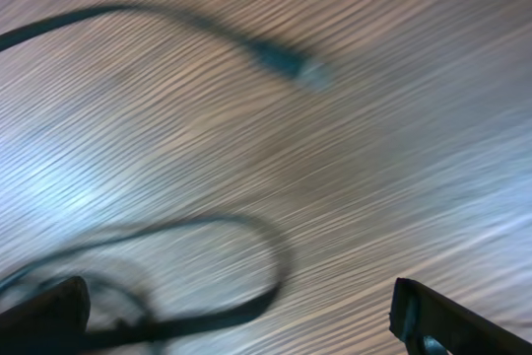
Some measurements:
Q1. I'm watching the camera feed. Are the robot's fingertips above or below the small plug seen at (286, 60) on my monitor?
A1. Below

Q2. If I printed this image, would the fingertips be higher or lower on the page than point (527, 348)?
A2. Higher

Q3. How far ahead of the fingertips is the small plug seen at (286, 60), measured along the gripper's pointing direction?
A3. 4.0 inches

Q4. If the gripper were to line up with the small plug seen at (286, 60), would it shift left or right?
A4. Right

